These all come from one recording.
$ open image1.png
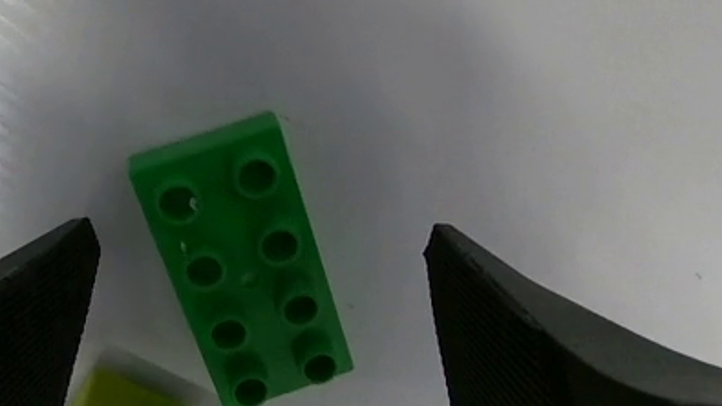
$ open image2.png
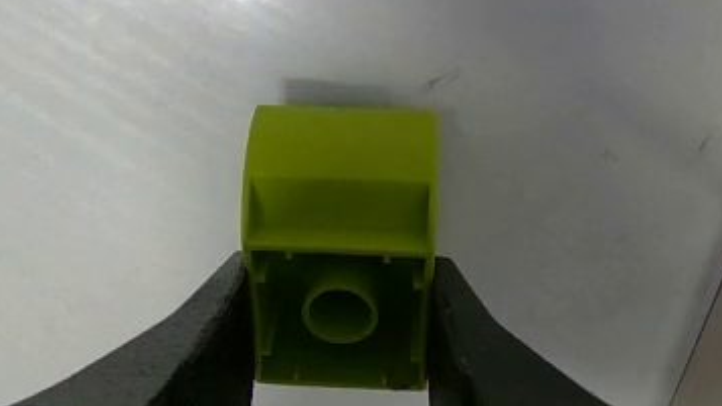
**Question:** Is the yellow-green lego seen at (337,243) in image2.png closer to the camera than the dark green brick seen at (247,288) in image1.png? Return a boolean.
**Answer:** True

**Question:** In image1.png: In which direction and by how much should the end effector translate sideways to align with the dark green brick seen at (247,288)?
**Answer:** 0.2 cm left.

